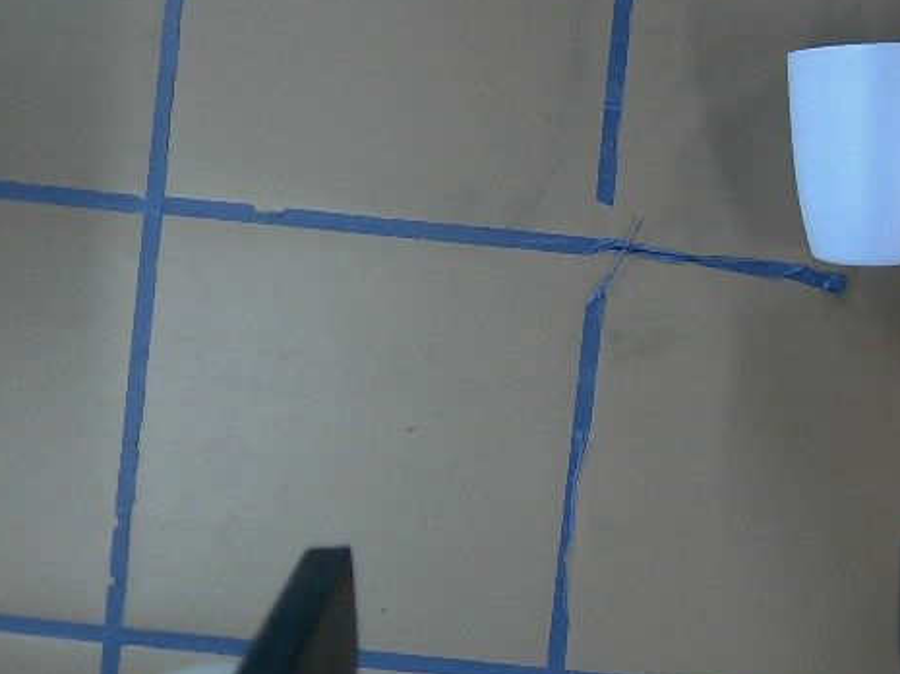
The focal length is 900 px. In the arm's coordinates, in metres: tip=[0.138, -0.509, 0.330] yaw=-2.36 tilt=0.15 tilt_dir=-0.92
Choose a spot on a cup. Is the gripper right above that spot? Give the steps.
Cup: pixel (868, 101)
Spot straight below the gripper: (572, 373)
Offset right in the image ≈ 0.142 m
Offset up in the image ≈ 0.133 m
Image right, in the arm's axes = (cos(yaw), sin(yaw)) = (cos(-2.36), sin(-2.36)) = (-0.710, -0.704)
Image up, in the arm's axes = (-sin(yaw), cos(yaw)) = (0.704, -0.710)
Move = offset right × image right + offset up × image up = 0.142 × (-0.710, -0.704) + 0.133 × (0.704, -0.710) = (-0.007, -0.194) m
Goal = tip + move = (0.138, -0.509) + (-0.007, -0.194) = (0.131, -0.703) m
Length of the move = √((-0.007)² + (-0.194)²) = 0.194 m
Lined up (within 0.02 m)? 0.194 ≥ 0.02, so no
